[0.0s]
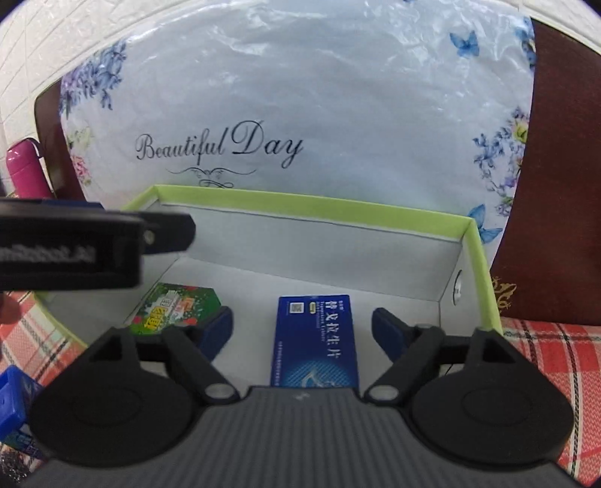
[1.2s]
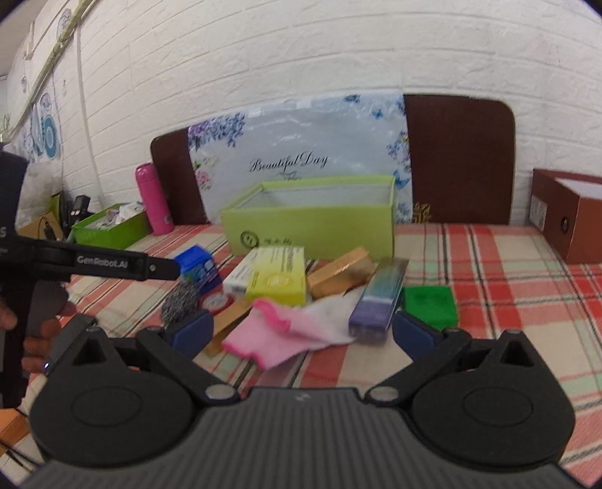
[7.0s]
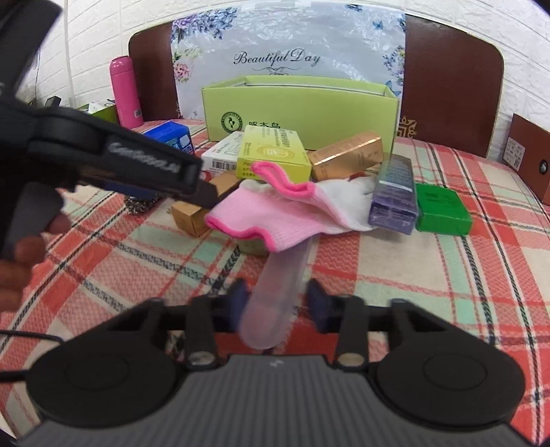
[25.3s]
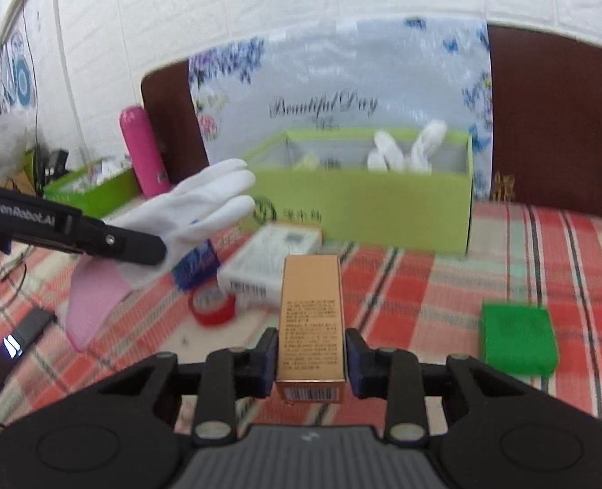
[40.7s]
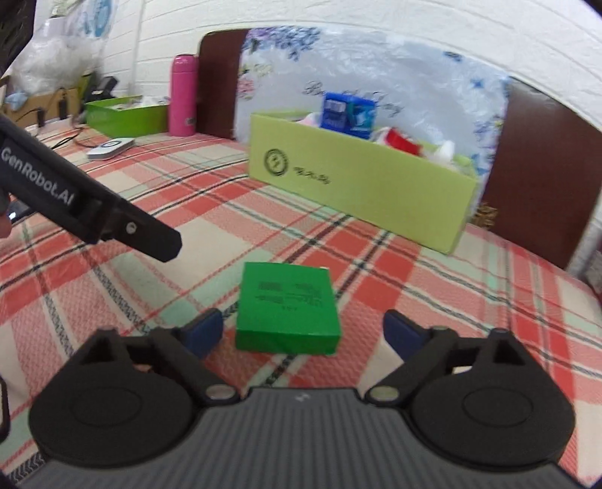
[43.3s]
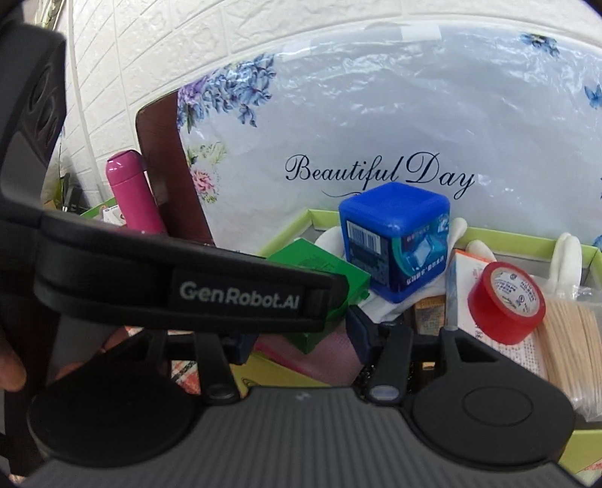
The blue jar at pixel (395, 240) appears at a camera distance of 14.0 cm.
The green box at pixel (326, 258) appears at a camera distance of 17.5 cm.
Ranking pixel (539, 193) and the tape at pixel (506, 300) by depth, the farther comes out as pixel (539, 193).
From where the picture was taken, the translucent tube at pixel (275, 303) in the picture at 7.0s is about 13.0 cm away.
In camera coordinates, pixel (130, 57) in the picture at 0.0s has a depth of 17.6 cm.
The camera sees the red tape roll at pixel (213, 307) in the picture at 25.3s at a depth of 28.9 cm.
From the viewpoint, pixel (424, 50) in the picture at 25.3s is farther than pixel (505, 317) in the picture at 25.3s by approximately 13.3 cm.
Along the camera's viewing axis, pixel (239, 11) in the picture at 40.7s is 44.9 cm out.
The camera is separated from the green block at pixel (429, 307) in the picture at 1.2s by 28.0 cm.
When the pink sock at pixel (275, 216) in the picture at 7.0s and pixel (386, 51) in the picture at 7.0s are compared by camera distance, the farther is pixel (386, 51) in the picture at 7.0s.
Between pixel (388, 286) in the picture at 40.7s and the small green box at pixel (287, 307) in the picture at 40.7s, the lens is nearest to the small green box at pixel (287, 307) in the picture at 40.7s.
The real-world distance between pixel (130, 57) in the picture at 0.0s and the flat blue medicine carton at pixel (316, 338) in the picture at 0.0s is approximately 28.6 cm.
